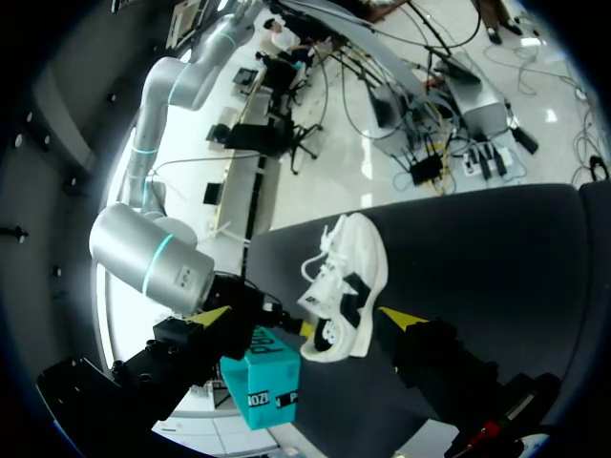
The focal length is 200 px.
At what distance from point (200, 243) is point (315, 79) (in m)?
3.175

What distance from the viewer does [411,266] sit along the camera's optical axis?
0.993 feet

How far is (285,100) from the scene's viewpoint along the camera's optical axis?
10.586 feet

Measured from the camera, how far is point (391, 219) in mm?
354

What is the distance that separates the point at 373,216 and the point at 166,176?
3.268m

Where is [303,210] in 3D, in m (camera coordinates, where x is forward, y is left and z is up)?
(2.118, 0.031, 0.251)

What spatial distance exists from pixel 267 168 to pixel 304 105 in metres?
1.260

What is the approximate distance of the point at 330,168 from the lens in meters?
1.818

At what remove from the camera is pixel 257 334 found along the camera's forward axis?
24.75 inches

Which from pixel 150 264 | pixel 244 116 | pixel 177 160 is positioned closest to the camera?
pixel 150 264

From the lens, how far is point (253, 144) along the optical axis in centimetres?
185.2

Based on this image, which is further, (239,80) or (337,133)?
(239,80)

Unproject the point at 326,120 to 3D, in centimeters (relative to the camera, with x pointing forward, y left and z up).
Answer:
(204.4, -22.8, 129.9)

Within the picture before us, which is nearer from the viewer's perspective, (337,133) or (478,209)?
(478,209)

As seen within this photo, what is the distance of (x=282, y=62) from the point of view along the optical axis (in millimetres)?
2967

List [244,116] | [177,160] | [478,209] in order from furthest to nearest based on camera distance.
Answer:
[244,116], [177,160], [478,209]

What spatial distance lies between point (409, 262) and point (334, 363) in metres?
0.287

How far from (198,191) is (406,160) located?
289.3cm

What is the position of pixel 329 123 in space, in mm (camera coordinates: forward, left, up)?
(1964, -260, 1212)

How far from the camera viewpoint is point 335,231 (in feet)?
1.215

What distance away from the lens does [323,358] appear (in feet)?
0.988

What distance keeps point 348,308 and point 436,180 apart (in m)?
0.894

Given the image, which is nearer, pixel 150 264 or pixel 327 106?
pixel 150 264
